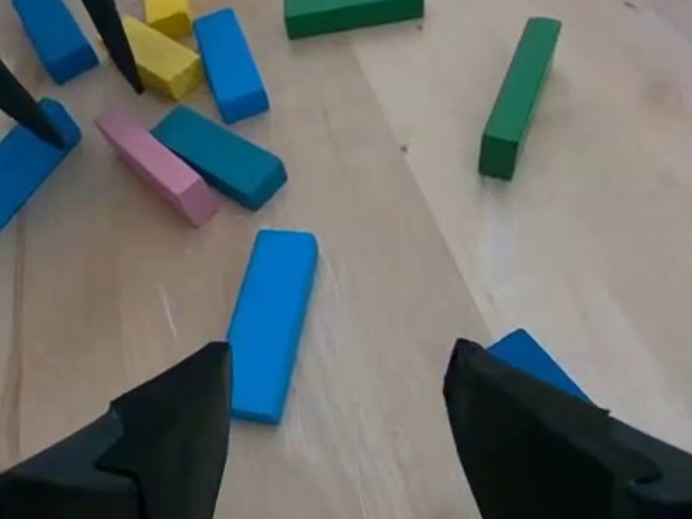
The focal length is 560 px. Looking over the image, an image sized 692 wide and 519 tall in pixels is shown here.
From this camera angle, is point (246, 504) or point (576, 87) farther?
point (576, 87)

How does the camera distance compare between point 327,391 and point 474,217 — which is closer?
point 327,391

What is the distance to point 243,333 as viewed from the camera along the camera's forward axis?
0.207 metres

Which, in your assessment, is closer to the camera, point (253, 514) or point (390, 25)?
point (253, 514)

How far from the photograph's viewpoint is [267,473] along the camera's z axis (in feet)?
0.637

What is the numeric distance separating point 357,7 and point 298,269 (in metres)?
0.163

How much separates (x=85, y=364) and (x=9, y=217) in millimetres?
101

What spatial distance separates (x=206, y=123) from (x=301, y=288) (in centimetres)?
10.6

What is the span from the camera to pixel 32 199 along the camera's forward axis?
0.277 m

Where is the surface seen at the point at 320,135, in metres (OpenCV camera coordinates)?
(-0.013, -0.060, 0.274)

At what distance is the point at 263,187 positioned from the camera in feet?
0.816

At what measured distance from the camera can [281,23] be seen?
0.324 metres

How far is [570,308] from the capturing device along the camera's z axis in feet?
0.698

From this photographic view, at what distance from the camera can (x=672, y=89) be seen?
26.1 centimetres

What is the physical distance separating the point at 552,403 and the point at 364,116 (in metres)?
0.216

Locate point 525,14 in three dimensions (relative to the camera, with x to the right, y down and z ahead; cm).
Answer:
(9.1, -12.6, 29.9)

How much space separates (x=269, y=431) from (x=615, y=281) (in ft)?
0.456

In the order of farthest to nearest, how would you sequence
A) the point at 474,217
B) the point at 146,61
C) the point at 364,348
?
the point at 146,61, the point at 474,217, the point at 364,348

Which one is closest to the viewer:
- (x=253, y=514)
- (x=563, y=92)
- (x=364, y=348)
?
(x=253, y=514)

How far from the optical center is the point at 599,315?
0.690 ft

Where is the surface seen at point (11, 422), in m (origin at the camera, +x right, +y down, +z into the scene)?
(-0.137, 0.067, 0.215)

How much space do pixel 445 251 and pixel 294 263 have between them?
61 mm

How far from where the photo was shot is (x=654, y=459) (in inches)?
2.61
